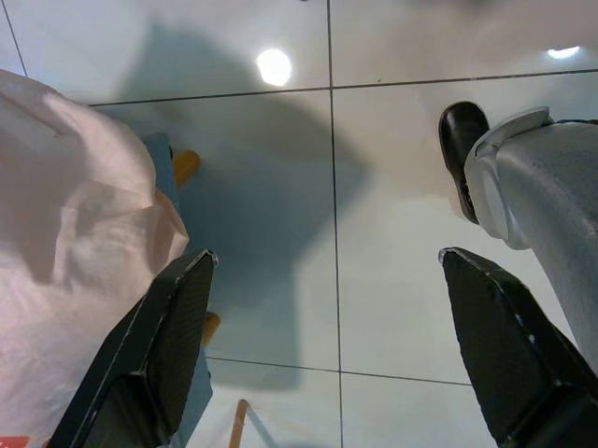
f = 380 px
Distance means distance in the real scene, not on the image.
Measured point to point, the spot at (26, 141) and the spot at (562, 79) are 66.2 centimetres apart.
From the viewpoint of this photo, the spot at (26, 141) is 32.0 centimetres away.
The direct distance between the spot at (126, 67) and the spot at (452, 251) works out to 70.9 centimetres.
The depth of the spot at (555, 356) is 6.7 centimetres.
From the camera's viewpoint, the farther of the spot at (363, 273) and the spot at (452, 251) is the spot at (363, 273).
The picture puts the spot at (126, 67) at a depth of 66.0 centimetres.
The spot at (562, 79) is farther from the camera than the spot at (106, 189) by 22.3 centimetres.
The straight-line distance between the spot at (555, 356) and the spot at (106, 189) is 33.3 centimetres.
